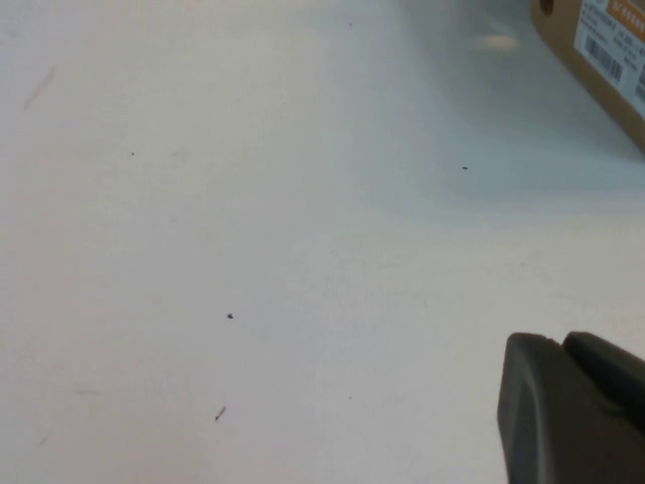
depth from camera for point <315, 404>
Reply in plain English.
Answer: Point <315, 404> sits about 24.6 cm away.
What distance separates point <210, 175> from the camera? Reply in plain English.
Answer: Roughly 36.5 cm.
please estimate depth for point <557, 96>
Reply in plain English.
Answer: It's 41.6 cm away.
Is point <394, 197> further away from the camera than point <343, 435>?
Answer: yes
How far is point <497, 31> from me, looking through this camera? Reply in plain English.
Answer: About 49.5 cm from the camera.
Point <318, 93> is how far from the camera? Reply in plain English.
Answer: It's about 43.3 cm away.
